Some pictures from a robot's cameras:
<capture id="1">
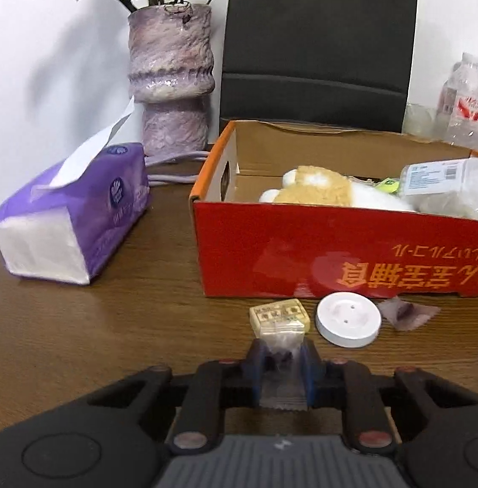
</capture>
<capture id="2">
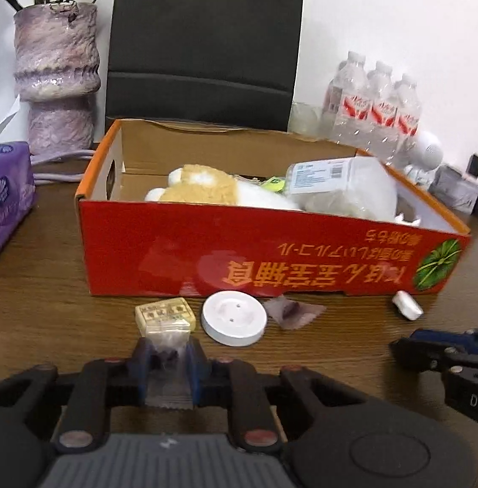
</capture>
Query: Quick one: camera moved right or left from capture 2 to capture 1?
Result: left
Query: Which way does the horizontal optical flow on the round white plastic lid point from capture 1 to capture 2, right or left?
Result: left
